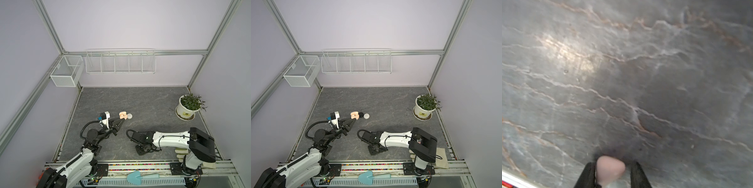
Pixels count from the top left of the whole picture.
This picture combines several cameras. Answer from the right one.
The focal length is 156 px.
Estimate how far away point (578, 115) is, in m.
0.086
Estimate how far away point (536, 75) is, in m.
0.080
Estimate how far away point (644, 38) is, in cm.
6.6
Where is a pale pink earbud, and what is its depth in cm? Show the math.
Position in the image: (610, 169)
Endpoints: (599, 157), (615, 180)
Size in the image = √((615 - 599)² + (180 - 157)²) = 28 px
Physical size ≈ 1.6 cm
Depth = focal length · physical size / size in the image = 156 · 1.6 / 28 = 8.9 cm
